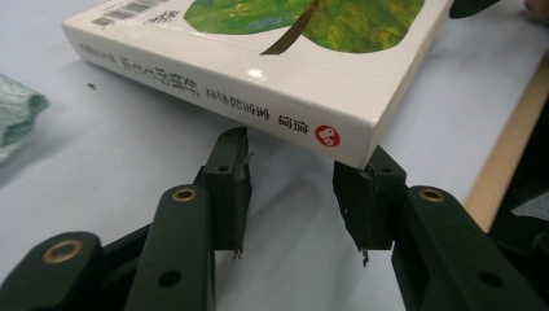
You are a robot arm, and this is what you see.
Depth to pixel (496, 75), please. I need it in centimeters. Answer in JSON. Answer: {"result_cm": 17.8}
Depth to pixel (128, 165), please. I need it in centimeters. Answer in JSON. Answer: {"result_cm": 10.5}
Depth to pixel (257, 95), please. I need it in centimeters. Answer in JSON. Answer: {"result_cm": 7.6}
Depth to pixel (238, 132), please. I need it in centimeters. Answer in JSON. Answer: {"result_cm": 8.9}
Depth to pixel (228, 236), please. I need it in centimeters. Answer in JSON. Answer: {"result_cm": 7.2}
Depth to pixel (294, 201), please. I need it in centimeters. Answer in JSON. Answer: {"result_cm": 11.1}
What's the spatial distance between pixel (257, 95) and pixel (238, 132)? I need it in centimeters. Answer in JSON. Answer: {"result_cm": 1.7}
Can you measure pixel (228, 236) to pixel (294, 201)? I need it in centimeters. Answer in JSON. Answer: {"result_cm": 4.3}
